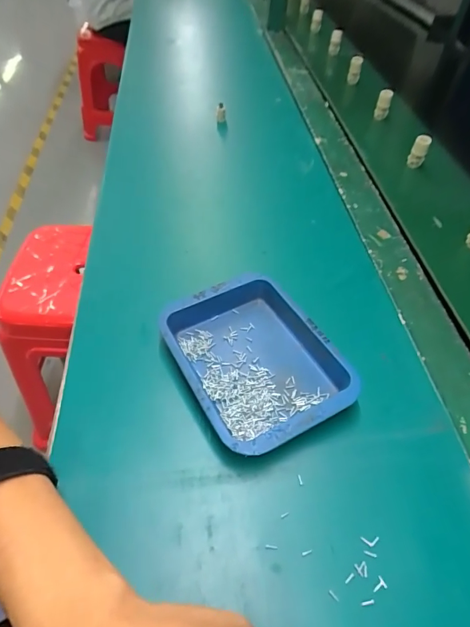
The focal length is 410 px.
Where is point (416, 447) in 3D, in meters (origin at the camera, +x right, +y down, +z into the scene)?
(0.137, 0.101, 0.313)

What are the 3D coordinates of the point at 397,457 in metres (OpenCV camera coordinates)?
(0.121, 0.107, 0.309)

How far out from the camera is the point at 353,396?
1.024 ft

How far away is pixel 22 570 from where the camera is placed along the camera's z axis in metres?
0.20

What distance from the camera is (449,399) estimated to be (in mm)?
341

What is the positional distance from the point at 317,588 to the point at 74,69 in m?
2.64

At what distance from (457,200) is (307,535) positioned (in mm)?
445

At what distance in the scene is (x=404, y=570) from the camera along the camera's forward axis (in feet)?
0.86

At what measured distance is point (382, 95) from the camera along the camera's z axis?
2.096 ft

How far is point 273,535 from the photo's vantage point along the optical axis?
0.27 meters

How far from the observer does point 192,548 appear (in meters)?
0.27

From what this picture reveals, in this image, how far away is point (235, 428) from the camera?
1.034 feet

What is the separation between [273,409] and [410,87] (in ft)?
3.61

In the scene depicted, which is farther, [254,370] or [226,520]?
[254,370]

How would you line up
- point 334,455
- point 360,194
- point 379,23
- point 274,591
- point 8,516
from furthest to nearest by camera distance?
point 379,23 → point 360,194 → point 334,455 → point 274,591 → point 8,516

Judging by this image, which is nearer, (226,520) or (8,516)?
(8,516)

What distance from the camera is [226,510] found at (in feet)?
0.94

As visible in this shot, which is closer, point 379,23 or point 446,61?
point 379,23

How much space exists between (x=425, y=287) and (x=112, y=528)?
36.1 centimetres

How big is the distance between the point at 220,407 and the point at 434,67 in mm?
1104

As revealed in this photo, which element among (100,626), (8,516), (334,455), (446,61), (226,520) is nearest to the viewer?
(100,626)

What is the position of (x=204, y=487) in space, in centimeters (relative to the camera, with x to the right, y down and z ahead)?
(-2.2, 12.3, 29.3)

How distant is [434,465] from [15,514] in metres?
0.28
